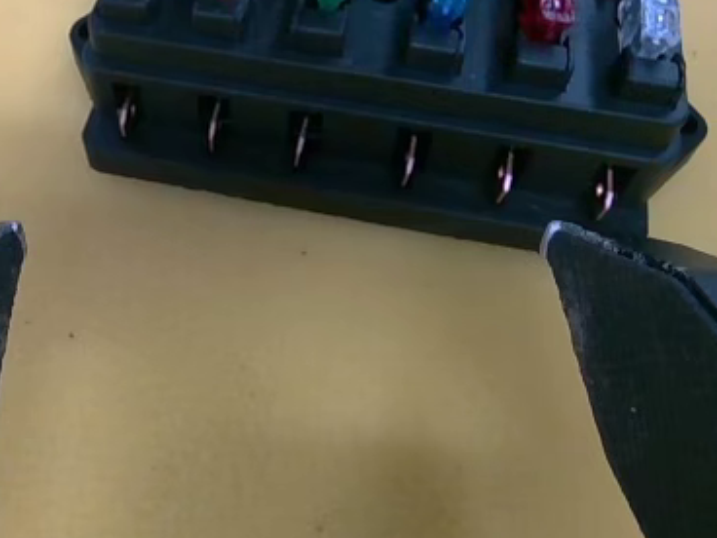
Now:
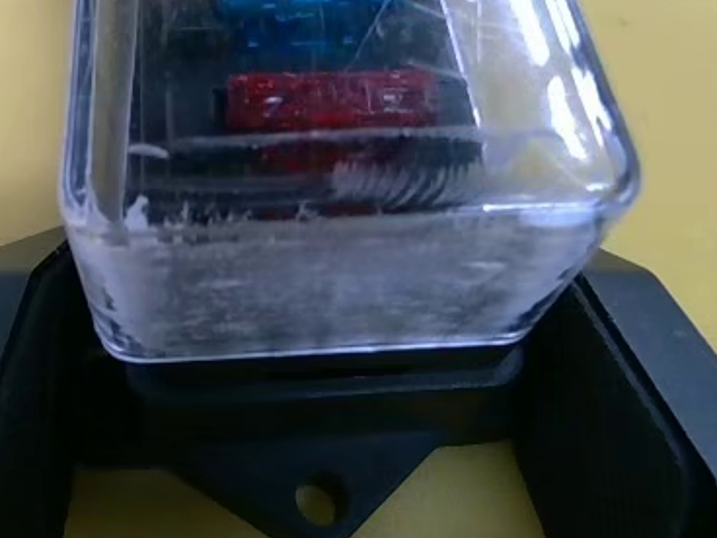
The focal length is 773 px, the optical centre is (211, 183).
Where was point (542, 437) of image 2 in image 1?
on the gripper
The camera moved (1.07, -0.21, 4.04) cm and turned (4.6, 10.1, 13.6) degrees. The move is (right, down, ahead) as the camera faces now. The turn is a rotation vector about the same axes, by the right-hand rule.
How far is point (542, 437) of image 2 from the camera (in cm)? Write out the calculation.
Same point in image 1: it moves with the camera, so can't triangulate
Depth by eye ≈ 7.6 cm
